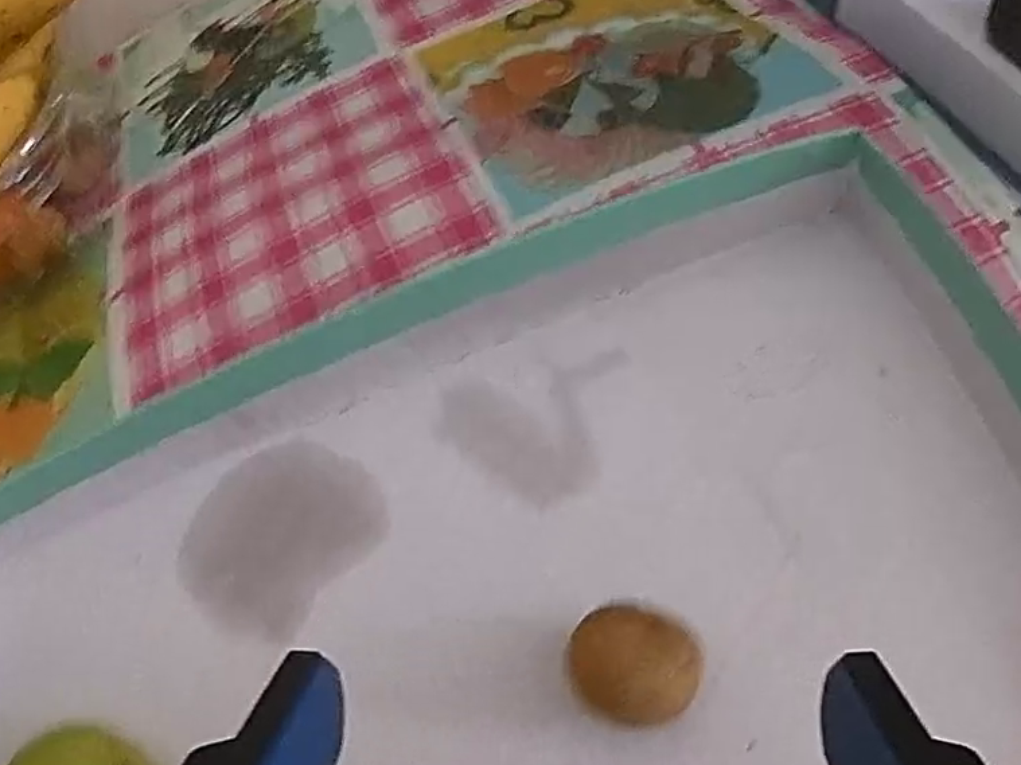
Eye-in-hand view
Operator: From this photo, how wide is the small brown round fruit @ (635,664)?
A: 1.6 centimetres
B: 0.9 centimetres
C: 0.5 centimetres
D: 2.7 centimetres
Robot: D
